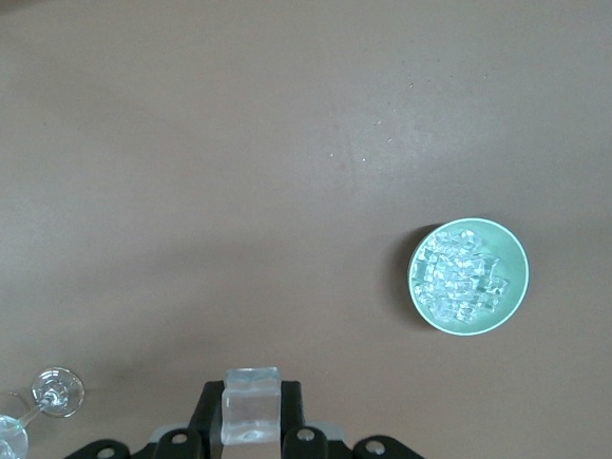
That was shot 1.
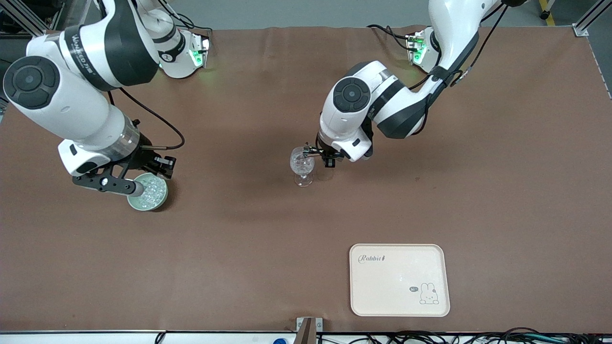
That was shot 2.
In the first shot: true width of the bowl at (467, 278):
133 mm
